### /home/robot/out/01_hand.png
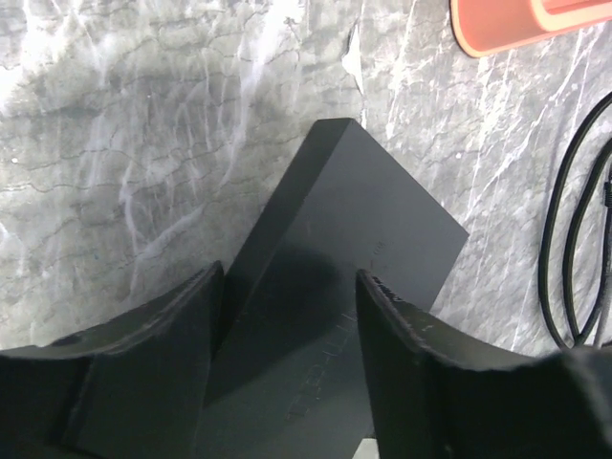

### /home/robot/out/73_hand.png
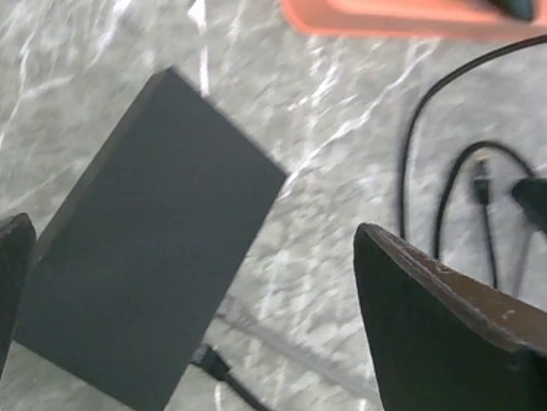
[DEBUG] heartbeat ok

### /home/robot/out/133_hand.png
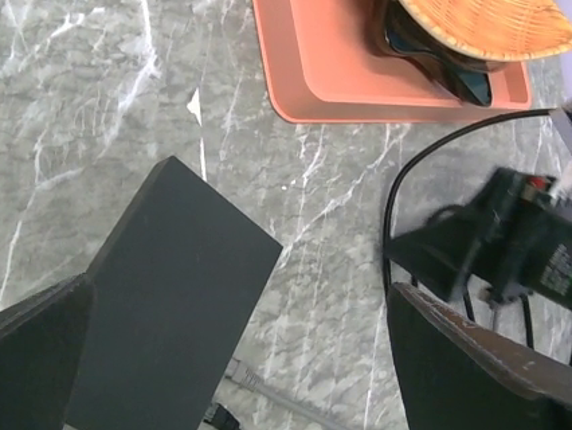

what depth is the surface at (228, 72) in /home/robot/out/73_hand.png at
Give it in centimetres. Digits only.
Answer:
35.6
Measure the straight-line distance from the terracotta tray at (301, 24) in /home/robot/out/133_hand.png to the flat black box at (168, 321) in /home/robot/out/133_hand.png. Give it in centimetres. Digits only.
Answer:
23.2
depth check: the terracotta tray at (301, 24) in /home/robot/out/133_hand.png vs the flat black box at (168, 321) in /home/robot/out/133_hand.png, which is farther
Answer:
terracotta tray
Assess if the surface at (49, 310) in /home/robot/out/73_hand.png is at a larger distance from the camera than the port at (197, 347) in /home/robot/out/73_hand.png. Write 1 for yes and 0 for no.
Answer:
0
